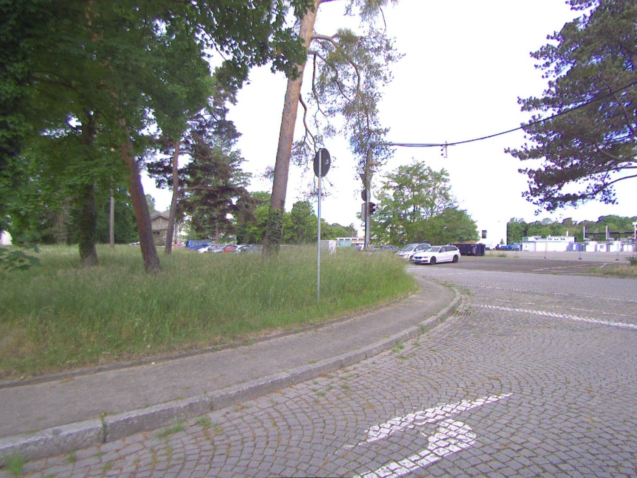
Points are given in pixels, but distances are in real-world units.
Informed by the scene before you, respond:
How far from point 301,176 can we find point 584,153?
1877 centimetres

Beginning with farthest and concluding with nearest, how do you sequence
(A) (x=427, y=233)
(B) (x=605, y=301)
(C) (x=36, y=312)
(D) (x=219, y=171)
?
1. (A) (x=427, y=233)
2. (D) (x=219, y=171)
3. (B) (x=605, y=301)
4. (C) (x=36, y=312)

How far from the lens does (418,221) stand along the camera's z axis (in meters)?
41.2

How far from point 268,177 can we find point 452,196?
115 feet

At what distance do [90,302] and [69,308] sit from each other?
486mm

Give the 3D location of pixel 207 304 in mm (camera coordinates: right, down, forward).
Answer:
(-1807, 1023, 6319)

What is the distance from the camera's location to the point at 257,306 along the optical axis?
7.32 m

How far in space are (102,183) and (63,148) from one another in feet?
8.95

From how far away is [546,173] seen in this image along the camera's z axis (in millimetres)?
24413

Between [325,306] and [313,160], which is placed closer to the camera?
[325,306]

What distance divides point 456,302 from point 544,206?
24352 mm

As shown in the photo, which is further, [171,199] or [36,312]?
[171,199]

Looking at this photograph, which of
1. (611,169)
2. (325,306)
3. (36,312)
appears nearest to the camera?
(36,312)

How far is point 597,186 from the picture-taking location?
27.7m

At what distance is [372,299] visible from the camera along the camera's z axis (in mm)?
9224

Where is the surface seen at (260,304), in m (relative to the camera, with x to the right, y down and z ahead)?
(-1.12, 1.21, 7.45)

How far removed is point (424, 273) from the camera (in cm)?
2011

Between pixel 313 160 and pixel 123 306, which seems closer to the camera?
pixel 123 306

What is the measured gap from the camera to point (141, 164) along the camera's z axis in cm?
2827

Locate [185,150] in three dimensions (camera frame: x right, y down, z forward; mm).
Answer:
(-9653, -6157, 28284)

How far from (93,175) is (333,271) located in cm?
966

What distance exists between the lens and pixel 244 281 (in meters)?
8.00

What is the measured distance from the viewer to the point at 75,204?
14.8m
